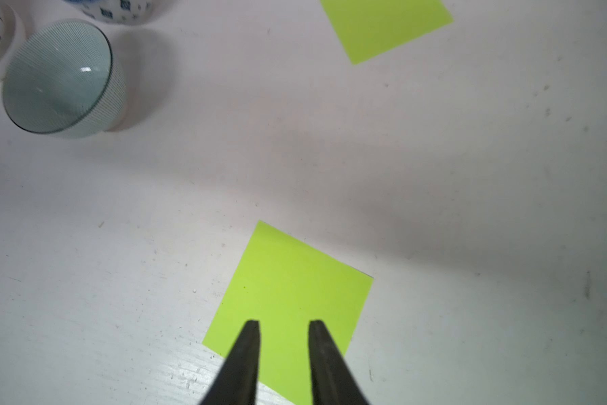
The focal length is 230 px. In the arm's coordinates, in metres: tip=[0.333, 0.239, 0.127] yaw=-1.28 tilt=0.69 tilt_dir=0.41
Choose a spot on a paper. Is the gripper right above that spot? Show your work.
Paper: pixel (291, 293)
Spot straight below the gripper: (295, 291)
Offset right in the image ~ -0.004 m
Offset up in the image ~ -0.002 m
Image right, in the arm's axes = (cos(yaw), sin(yaw)) = (cos(-1.28), sin(-1.28)) = (0.287, -0.958)
Image up, in the arm's axes = (-sin(yaw), cos(yaw)) = (0.958, 0.287)
Move = offset right * image right + offset up * image up = -0.004 * (0.287, -0.958) + (-0.002) * (0.958, 0.287) = (-0.003, 0.003) m
Goal = tip + move = (0.333, 0.239) + (-0.003, 0.003) = (0.330, 0.242) m
Length of the move = sqrt((-0.003)**2 + 0.003**2) = 0.004 m
Lined up (within 0.02 m)? 0.004 < 0.02, so yes
